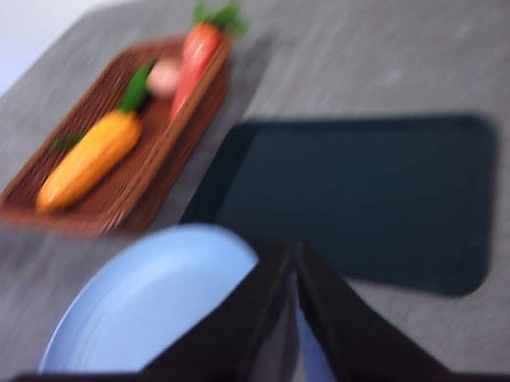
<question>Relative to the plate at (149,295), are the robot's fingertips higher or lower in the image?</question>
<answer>higher</answer>
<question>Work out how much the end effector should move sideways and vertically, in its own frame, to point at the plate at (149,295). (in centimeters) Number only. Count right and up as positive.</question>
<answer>(-12.3, -18.6)</answer>
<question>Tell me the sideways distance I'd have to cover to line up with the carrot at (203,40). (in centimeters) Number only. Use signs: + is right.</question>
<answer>-9.8</answer>
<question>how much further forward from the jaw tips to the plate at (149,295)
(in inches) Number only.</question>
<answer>8.1</answer>
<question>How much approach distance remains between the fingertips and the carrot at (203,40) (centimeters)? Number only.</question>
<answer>40.3</answer>
